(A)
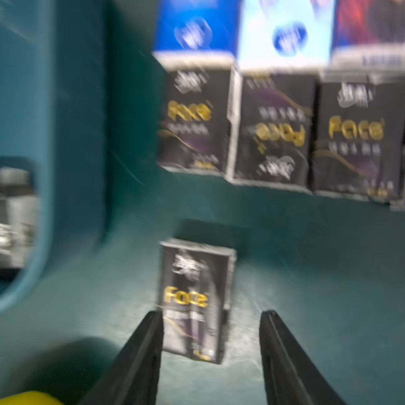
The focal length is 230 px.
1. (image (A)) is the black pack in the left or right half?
Right
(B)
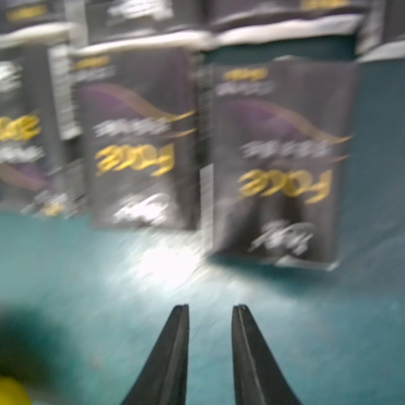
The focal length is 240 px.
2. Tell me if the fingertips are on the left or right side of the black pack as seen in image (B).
Left
